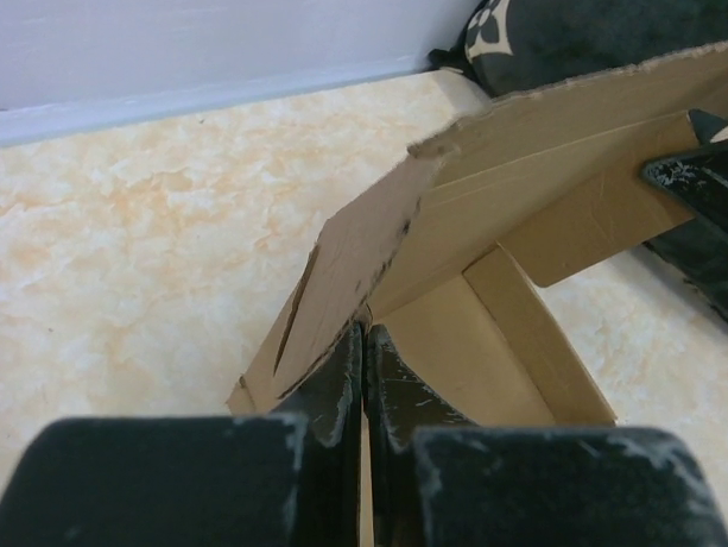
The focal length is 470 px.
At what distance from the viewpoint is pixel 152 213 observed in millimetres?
424

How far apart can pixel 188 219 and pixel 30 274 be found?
0.430ft

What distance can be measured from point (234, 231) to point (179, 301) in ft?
0.278

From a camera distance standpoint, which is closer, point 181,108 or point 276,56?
point 181,108

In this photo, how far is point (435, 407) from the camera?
0.084 metres

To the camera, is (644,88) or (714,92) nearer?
(644,88)

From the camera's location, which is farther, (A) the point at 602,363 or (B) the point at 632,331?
(B) the point at 632,331

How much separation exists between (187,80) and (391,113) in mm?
235

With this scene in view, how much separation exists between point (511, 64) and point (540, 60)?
4.3 cm

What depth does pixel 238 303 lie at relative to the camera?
40.6cm

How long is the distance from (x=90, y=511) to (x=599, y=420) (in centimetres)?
42.3

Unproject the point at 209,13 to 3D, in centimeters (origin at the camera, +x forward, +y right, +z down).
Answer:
(44.1, -14.7, -24.7)

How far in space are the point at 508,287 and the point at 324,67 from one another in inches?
14.19

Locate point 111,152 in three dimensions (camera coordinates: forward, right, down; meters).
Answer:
(0.442, -0.241, -0.115)

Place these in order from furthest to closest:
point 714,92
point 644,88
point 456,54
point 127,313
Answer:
point 456,54 > point 127,313 > point 714,92 > point 644,88

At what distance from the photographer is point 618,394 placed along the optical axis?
1.534 ft

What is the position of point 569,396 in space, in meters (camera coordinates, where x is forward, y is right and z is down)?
(0.390, 0.175, 0.105)

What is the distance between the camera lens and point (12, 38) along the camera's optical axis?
1.244ft

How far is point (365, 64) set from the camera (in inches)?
23.53

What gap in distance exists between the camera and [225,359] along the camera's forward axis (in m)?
0.381

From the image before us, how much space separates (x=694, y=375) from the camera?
1.659 ft

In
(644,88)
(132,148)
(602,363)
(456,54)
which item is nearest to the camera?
(644,88)

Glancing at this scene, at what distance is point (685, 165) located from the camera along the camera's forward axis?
0.265m
